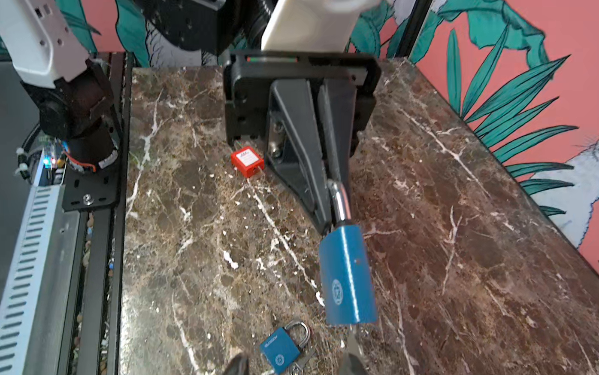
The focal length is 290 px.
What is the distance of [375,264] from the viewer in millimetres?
431

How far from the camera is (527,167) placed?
0.603 metres

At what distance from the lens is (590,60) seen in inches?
19.72

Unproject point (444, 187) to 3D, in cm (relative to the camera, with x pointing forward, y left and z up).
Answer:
(55.2, -27.0, -0.1)

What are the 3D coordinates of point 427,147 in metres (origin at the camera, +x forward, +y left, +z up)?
(0.614, -0.263, 0.074)

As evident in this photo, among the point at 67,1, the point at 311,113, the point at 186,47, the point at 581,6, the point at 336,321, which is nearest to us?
the point at 336,321

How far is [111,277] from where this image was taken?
36.9 centimetres

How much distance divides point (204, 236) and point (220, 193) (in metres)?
0.078

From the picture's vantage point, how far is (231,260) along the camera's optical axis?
1.317 ft

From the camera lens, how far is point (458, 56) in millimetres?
728

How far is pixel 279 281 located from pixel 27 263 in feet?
1.055

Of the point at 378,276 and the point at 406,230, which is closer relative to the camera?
the point at 378,276

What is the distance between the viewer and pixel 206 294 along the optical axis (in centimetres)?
36.7

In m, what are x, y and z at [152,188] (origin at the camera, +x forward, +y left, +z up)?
(0.454, 0.234, -0.003)

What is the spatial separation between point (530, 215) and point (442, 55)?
0.435 metres

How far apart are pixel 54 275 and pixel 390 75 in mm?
778

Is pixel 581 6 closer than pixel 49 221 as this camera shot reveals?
No

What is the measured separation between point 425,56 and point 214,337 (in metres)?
0.829

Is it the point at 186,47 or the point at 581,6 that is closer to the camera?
the point at 186,47

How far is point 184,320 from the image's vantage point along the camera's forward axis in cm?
34.5

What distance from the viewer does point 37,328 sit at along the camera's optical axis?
1.029 ft

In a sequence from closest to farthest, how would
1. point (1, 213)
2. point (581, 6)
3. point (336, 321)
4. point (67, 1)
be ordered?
point (336, 321) < point (1, 213) < point (581, 6) < point (67, 1)

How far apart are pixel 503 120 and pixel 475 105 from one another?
0.248 ft
